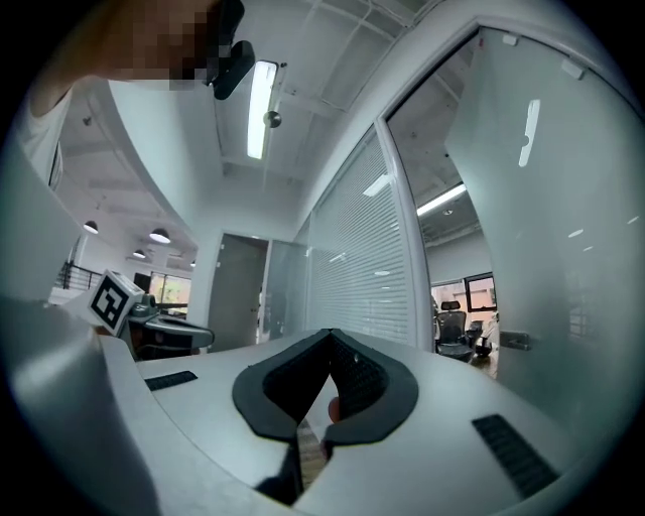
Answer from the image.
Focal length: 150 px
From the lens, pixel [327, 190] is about 137.2 cm away.
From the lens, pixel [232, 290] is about 229.0 cm away.
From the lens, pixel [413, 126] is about 154.7 cm away.
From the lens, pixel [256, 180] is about 278.5 cm away.
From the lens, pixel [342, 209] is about 106.6 cm away.
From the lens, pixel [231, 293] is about 227.1 cm away.
